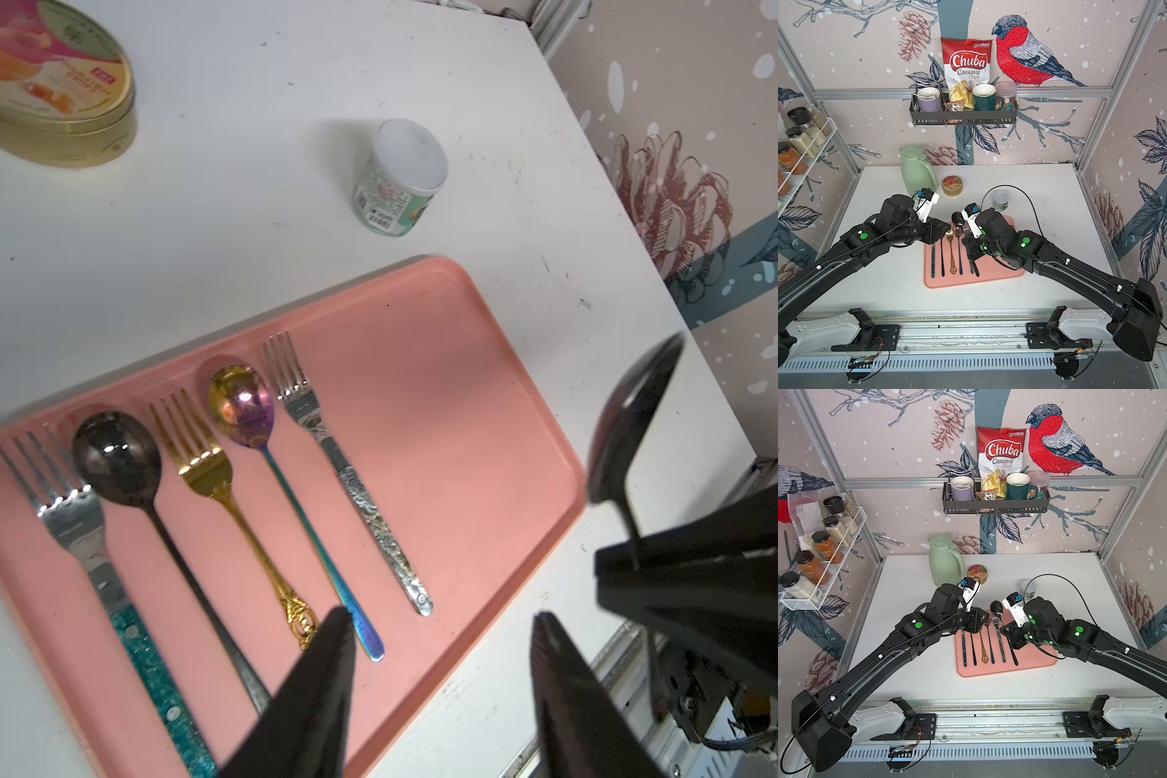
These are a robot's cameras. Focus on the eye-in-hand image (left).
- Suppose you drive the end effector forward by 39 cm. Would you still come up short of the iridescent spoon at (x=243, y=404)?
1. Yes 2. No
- 2
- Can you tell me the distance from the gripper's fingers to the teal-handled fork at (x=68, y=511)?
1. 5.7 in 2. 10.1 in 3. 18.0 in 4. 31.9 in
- 2
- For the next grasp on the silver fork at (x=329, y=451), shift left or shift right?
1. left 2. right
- 1
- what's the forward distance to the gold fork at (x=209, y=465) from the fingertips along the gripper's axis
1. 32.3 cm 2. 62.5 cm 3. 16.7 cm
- 3
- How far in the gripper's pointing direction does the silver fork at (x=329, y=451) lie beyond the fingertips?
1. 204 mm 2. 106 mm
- 1
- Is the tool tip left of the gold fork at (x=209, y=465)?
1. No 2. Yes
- 1
